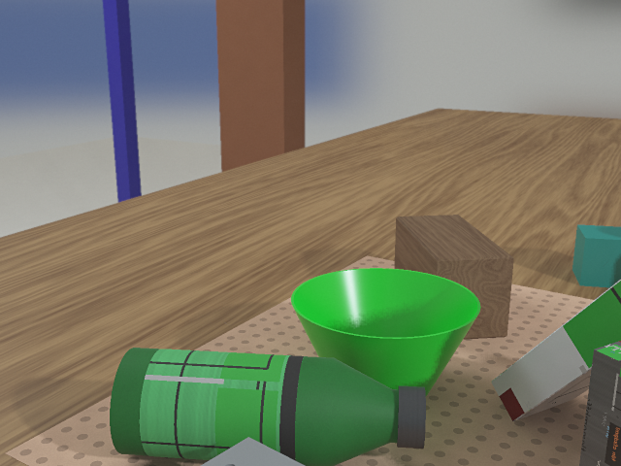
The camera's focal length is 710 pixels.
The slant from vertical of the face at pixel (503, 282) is 0°.
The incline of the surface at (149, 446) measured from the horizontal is 68°.
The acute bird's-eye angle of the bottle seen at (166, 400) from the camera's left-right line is 6°.
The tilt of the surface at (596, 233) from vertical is 90°.
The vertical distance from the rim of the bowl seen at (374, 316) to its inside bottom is 5.1 cm.
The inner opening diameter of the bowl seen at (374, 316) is 11.0 cm.
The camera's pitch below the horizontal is 16°.
